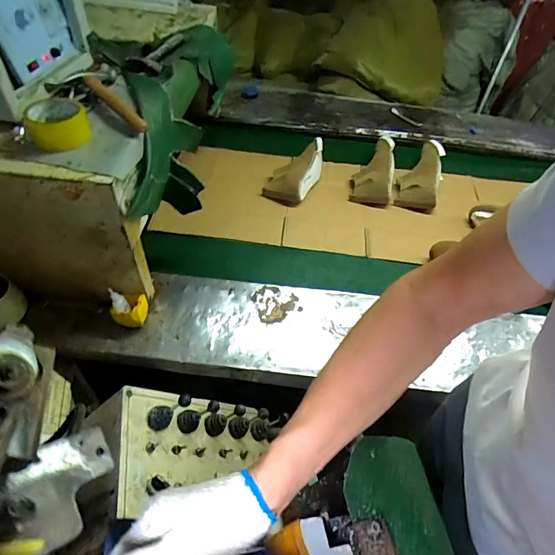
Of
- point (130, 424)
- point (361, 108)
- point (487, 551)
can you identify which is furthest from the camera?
point (361, 108)

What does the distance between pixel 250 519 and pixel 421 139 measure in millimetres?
1406

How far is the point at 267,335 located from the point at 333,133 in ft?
2.79

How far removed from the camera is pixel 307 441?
0.35 m

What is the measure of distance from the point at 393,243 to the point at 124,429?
0.91 m

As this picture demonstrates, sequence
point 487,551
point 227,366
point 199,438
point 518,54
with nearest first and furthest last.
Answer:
point 487,551
point 199,438
point 227,366
point 518,54

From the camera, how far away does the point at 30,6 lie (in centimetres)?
73.7

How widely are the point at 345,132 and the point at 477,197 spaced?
0.49 metres

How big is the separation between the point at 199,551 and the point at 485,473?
1.088 ft

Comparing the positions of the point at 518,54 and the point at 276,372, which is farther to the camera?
the point at 518,54

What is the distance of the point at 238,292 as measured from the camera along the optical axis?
938 mm

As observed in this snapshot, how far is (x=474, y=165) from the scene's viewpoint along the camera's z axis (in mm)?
1359

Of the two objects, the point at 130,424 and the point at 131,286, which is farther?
the point at 131,286

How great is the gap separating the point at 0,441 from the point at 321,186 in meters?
1.13

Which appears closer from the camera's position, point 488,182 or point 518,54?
point 488,182

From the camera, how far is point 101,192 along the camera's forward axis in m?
0.66

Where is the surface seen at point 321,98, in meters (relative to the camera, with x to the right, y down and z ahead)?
(0.163, -0.668, 1.480)

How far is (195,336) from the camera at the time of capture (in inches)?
34.00

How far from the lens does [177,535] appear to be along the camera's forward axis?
31.3 cm

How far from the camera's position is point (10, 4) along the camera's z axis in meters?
0.70

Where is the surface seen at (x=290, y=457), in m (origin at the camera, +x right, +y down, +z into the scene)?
(0.012, 0.157, 0.346)

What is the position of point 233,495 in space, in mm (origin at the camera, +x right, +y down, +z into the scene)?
(-38, 184, 336)

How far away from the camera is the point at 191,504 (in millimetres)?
327
